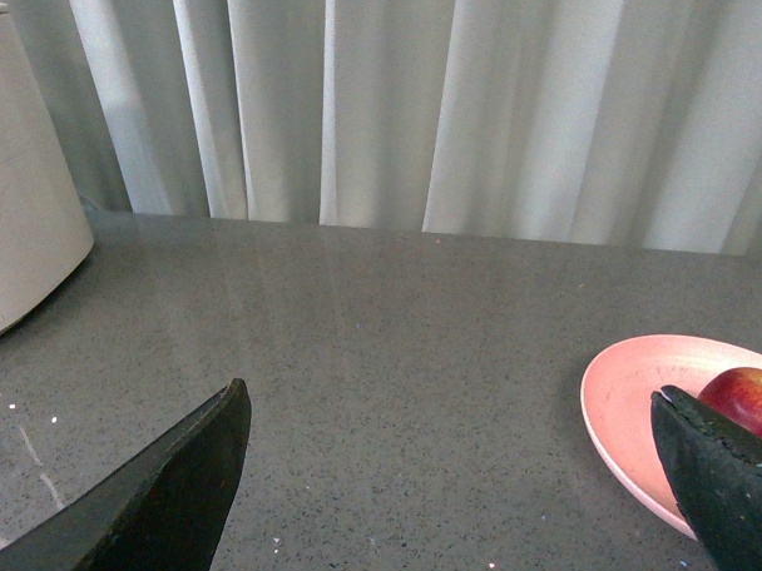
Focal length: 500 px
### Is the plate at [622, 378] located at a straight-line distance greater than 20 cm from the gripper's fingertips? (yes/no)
yes

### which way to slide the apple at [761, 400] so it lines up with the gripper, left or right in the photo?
left

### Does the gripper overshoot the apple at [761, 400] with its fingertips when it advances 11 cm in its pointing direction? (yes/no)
no

